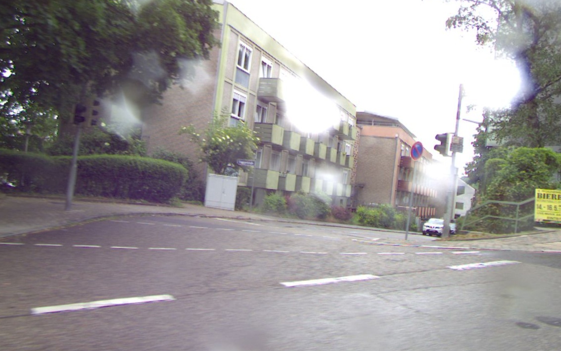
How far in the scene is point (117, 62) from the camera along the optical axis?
12015 millimetres

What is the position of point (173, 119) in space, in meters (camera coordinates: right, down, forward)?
(-6.07, -3.04, 26.97)

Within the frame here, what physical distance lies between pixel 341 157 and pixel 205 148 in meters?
24.3

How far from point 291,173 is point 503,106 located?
49.0 ft

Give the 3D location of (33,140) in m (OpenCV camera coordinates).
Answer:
(-15.23, -2.09, 28.62)

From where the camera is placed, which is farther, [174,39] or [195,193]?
[195,193]

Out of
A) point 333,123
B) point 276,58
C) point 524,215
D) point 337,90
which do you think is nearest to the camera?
point 524,215

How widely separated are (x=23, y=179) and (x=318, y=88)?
30.7m

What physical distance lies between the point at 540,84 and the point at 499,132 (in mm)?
2399

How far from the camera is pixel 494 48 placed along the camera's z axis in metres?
20.2

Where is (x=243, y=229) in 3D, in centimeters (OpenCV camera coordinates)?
(-92, 126, 1185)

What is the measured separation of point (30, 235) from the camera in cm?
903

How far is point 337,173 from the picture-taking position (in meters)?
50.7

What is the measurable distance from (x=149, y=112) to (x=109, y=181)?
34.9ft

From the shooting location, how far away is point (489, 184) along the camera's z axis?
1501cm

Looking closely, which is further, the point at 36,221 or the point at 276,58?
the point at 276,58

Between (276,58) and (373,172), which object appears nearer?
(276,58)

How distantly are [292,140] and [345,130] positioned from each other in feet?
46.3

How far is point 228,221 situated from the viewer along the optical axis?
14.7 m

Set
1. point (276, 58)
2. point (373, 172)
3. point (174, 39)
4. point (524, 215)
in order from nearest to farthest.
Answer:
point (174, 39)
point (524, 215)
point (276, 58)
point (373, 172)

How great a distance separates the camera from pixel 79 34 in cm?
970

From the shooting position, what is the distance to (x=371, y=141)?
190 ft

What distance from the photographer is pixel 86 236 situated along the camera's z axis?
9.34 metres
